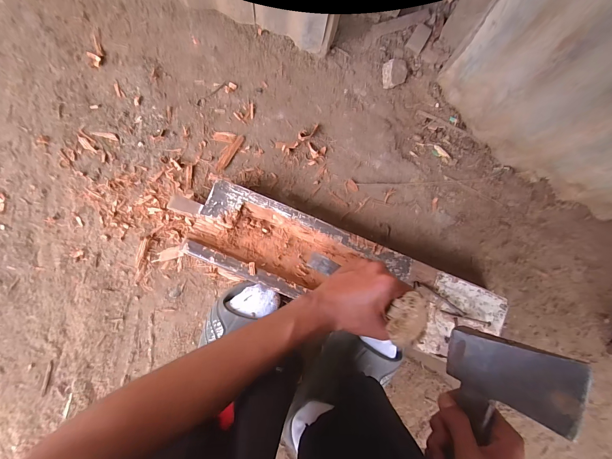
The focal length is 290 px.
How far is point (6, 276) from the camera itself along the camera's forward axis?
492 millimetres

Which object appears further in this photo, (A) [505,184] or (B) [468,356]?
(A) [505,184]

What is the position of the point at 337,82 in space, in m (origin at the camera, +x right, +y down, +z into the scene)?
(0.062, -0.285, 0.566)

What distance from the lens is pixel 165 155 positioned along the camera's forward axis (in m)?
0.53

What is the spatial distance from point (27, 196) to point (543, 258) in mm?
954

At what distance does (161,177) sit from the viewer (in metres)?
0.53

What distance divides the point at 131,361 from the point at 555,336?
77.7 cm

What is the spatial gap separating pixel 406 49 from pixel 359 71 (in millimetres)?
106

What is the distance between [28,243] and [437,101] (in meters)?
0.80

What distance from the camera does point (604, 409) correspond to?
528 mm

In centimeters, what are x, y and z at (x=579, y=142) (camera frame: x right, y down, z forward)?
(42.6, -13.6, 45.3)

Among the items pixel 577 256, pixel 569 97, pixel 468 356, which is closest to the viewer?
pixel 468 356

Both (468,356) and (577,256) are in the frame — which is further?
(577,256)

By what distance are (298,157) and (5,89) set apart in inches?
20.64

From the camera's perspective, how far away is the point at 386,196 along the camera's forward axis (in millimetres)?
549

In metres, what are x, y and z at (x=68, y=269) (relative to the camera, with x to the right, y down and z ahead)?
(-0.412, 0.069, 0.506)

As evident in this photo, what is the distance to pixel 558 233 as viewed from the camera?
22.43 inches

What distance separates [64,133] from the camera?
0.52 meters

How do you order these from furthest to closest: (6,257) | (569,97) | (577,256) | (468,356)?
(577,256)
(6,257)
(569,97)
(468,356)

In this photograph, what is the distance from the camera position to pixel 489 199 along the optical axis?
57.7cm

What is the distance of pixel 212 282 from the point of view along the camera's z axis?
1.717ft

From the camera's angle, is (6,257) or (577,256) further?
(577,256)

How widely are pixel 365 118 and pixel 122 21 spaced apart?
1.576ft
